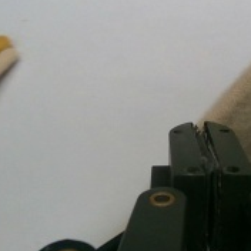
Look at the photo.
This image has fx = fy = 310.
From the camera, how far is the spot at (190, 22)?
Answer: Approximately 29.9 centimetres
is the spot at (67, 166) nearer to camera compared to the spot at (238, 123)
Answer: No
Is the spot at (43, 131) more distant from the camera than 20 centimetres?
Answer: Yes
Estimate depth: the spot at (122, 226).
Answer: Approximately 19.1 centimetres
If I'm looking through this camera, how far away is the spot at (70, 207)?
Answer: Approximately 20.5 centimetres
What is the direct line distance between the spot at (238, 123) and the spot at (70, 207)?
Answer: Approximately 12.3 centimetres
So is the spot at (153, 5) further from the camera than 80 centimetres, would you say?
Answer: No
